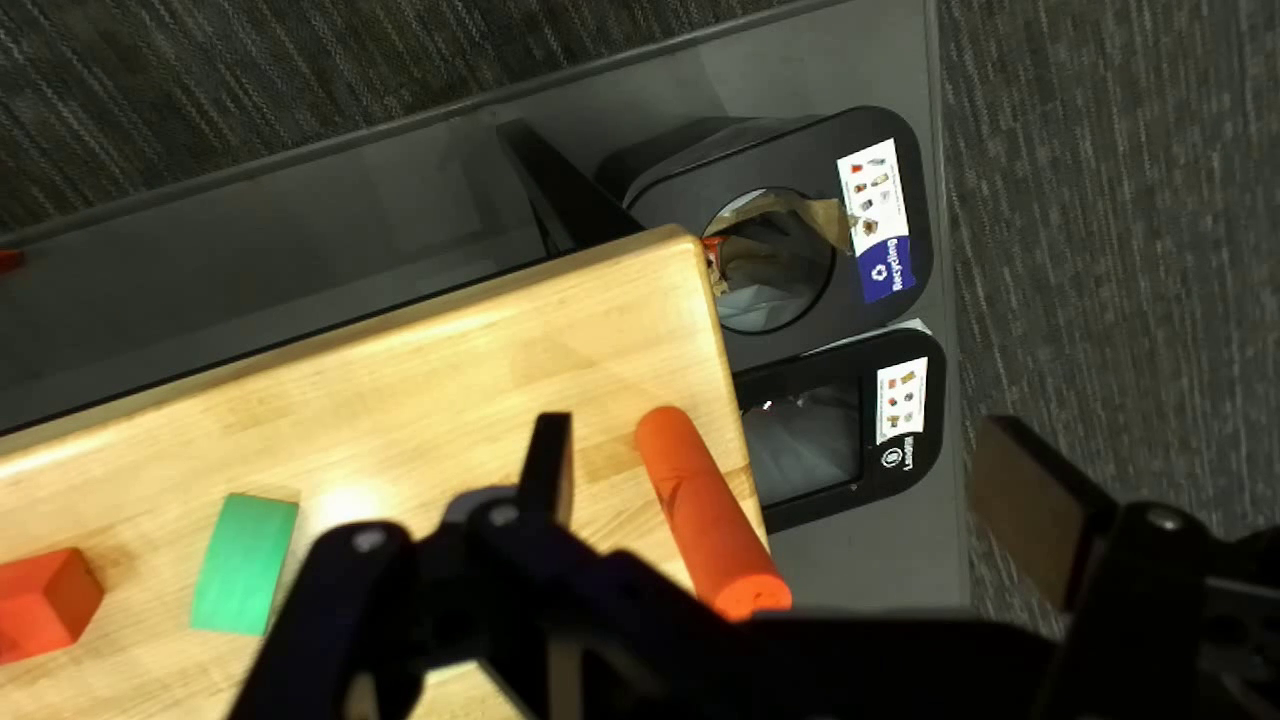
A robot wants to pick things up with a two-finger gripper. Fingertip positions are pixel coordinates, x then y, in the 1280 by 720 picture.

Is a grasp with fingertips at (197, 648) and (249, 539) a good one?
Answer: No

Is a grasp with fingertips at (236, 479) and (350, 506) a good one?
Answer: No

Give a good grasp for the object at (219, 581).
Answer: [[187, 549], [303, 568]]

